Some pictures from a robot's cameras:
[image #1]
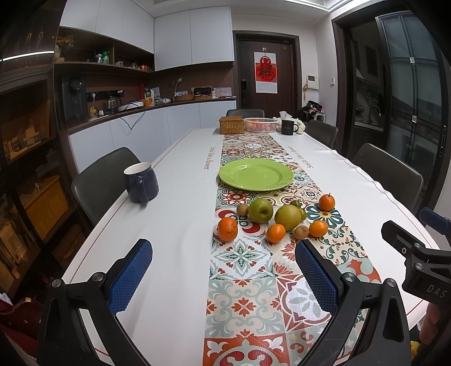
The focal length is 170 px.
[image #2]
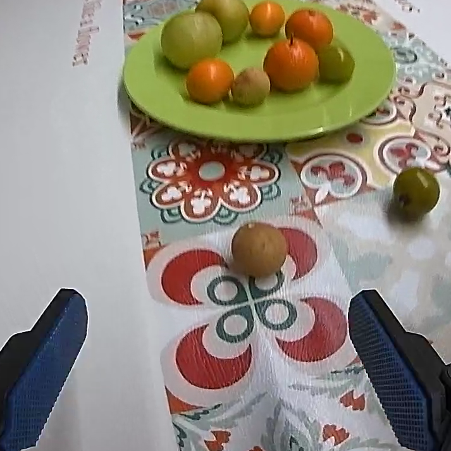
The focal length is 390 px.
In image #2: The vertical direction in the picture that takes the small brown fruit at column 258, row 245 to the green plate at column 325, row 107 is up.
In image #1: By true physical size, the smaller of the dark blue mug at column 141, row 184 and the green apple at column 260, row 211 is the green apple.
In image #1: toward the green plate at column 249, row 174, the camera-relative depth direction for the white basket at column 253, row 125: closer
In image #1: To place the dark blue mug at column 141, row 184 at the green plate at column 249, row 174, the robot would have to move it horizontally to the right in the image.
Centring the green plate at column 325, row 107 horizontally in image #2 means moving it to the left.
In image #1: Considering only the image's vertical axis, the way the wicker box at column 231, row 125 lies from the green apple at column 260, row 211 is up.
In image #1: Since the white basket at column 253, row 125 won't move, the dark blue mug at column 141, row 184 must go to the right in the image to meet it.
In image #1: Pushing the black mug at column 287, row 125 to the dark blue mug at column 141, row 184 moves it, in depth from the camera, closer
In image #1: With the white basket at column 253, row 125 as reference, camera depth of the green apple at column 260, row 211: closer.
